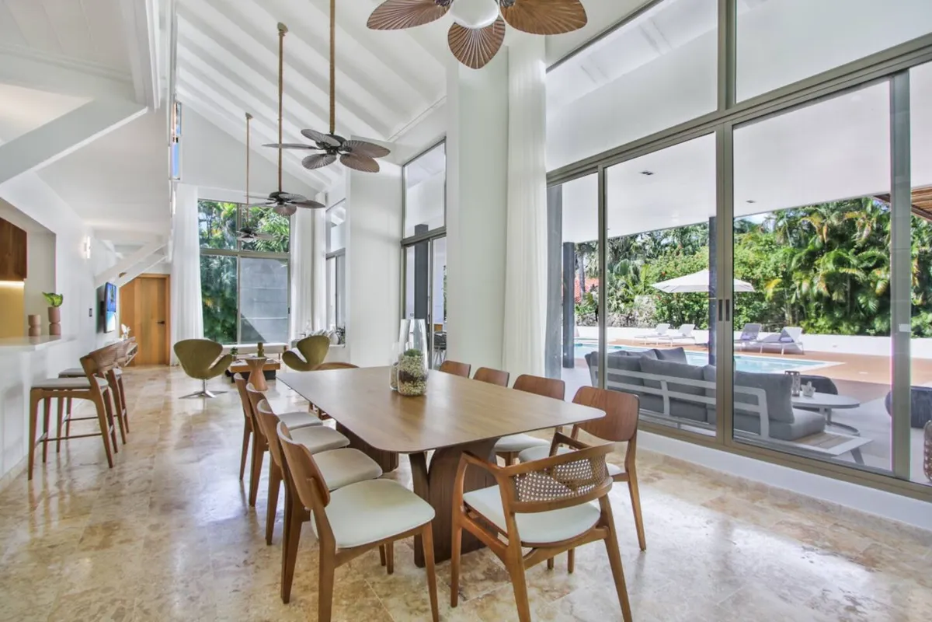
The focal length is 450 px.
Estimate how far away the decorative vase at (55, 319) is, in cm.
432.0
